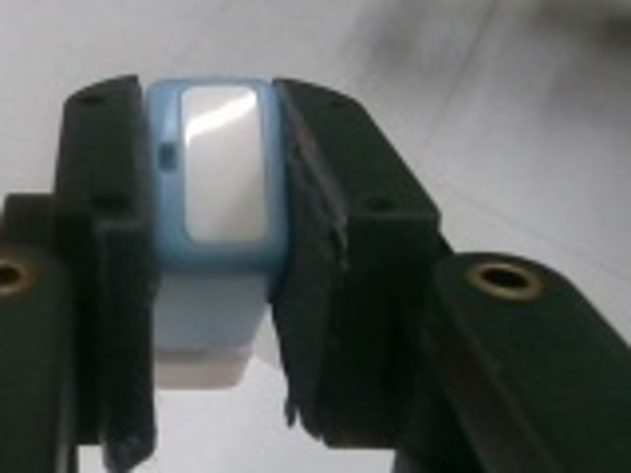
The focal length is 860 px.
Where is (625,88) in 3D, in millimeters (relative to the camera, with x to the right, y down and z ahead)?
(121, -60, 374)

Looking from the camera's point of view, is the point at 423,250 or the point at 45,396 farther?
the point at 423,250

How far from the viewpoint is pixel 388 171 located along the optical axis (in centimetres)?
9.4

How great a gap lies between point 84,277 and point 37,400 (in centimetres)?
2.4

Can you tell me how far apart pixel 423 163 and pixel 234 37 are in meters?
0.09

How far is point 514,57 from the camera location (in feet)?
1.20

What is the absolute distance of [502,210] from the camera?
1.017ft

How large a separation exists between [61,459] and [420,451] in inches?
1.63

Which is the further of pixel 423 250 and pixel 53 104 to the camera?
pixel 53 104

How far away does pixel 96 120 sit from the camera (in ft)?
0.33

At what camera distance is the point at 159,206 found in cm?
9.9

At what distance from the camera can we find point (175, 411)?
0.741 feet

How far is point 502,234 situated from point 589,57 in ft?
0.39

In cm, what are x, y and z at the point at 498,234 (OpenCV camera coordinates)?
(5.9, -0.1, 30.2)

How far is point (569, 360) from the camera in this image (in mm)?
73

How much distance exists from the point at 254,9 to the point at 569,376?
290mm

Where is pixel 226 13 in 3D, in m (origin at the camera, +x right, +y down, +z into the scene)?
(-0.035, -0.087, 0.334)

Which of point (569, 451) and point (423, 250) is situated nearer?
point (569, 451)

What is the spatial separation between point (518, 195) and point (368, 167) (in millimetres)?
232

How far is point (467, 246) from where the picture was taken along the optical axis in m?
0.29

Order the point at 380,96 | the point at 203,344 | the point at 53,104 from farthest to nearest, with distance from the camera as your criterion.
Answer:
the point at 380,96, the point at 53,104, the point at 203,344

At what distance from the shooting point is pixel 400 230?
0.09m

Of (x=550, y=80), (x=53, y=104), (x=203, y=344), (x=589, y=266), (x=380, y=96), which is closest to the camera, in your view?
(x=203, y=344)
